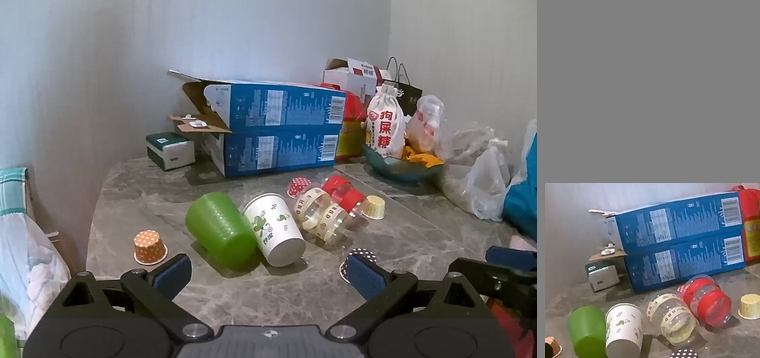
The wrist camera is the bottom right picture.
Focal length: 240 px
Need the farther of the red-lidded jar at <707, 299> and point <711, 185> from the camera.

point <711, 185>

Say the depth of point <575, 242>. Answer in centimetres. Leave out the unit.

79.6

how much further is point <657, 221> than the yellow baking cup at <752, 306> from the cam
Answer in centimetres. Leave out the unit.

18.6

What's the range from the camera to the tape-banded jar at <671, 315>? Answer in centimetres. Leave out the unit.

34.1

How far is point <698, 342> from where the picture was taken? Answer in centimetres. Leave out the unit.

34.9

